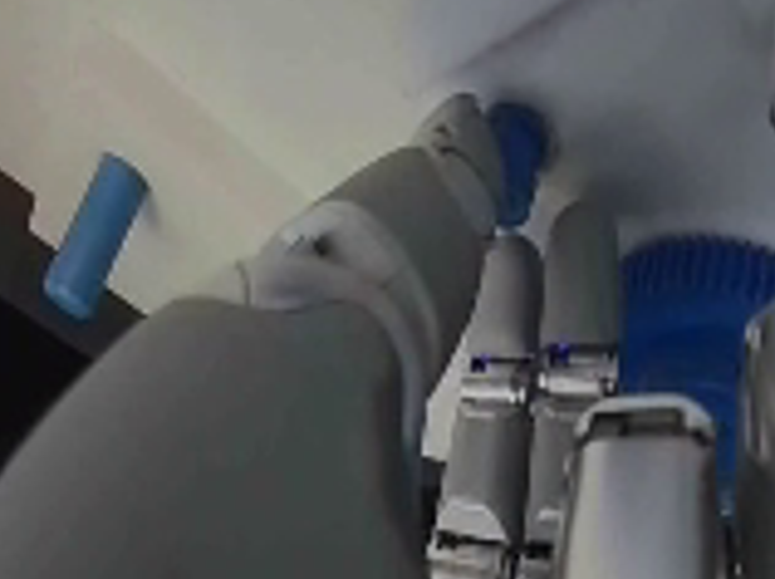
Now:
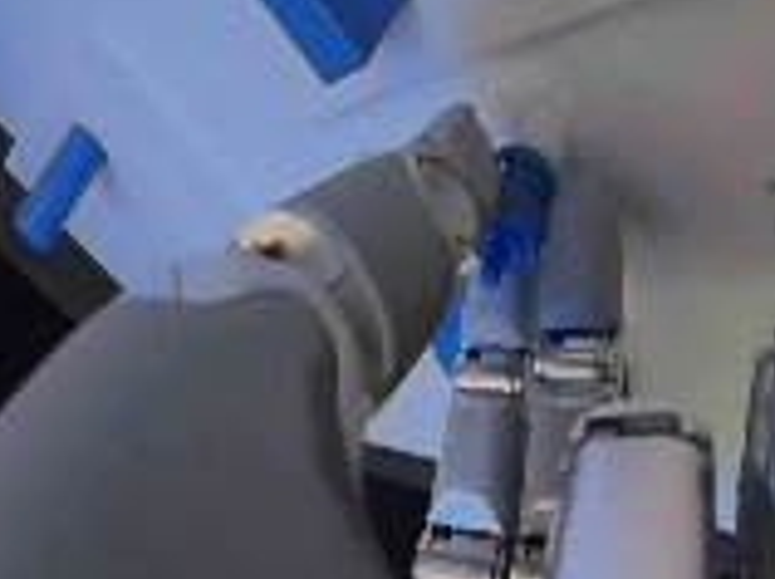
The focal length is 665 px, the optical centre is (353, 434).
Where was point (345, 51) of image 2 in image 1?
out of view
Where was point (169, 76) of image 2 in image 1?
[221, 61]
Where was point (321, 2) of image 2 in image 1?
out of view
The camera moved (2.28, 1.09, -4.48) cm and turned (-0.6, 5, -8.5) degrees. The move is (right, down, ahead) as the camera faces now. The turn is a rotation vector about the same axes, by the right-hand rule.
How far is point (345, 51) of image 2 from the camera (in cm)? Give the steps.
In image 1: out of view, so can't triangulate
Depth ≈ 10.1 cm
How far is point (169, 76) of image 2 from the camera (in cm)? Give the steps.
In image 1: (221, 61)
Lens distortion: too large to triangulate
Depth ≈ 18.2 cm
